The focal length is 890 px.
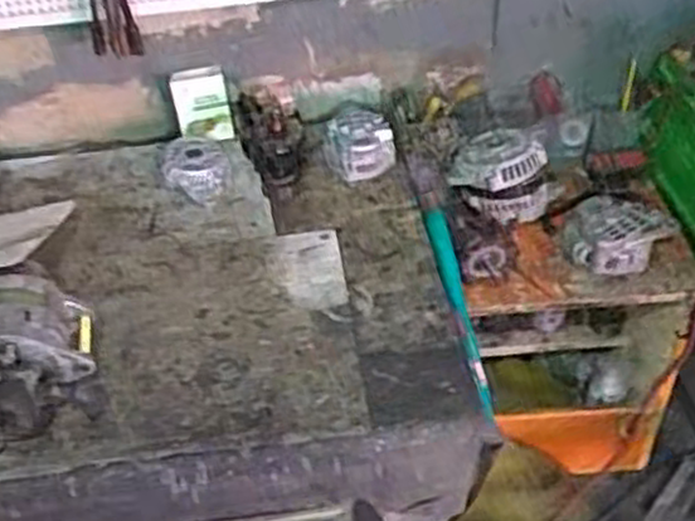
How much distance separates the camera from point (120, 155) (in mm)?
1620

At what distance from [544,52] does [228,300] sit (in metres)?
0.799

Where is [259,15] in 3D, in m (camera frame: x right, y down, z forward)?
(-0.151, -0.423, 1.540)

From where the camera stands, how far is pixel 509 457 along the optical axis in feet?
5.430

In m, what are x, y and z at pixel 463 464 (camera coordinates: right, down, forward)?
(0.153, 0.269, 1.185)

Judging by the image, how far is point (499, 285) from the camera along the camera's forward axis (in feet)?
4.717

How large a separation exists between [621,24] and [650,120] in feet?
0.610

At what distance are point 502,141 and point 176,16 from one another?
0.596 m

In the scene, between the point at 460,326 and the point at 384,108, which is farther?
the point at 384,108

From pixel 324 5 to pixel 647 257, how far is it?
678 mm

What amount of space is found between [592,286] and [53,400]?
850 millimetres

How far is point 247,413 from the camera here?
1.175 meters

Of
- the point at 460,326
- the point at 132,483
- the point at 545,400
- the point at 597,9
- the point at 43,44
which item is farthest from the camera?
the point at 545,400

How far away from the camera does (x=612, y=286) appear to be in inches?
57.58

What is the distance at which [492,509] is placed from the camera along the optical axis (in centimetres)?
166.2

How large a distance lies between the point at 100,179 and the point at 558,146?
0.838 m

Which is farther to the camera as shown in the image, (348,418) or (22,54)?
(22,54)

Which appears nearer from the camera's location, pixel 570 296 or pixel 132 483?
pixel 132 483

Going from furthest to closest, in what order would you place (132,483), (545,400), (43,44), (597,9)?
(545,400) → (597,9) → (43,44) → (132,483)

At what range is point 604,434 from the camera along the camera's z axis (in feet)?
5.448

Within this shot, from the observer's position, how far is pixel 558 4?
164.4 centimetres

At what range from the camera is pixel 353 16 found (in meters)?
1.561

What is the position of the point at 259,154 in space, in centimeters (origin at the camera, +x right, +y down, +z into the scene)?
(-14.4, -17.5, 146.2)
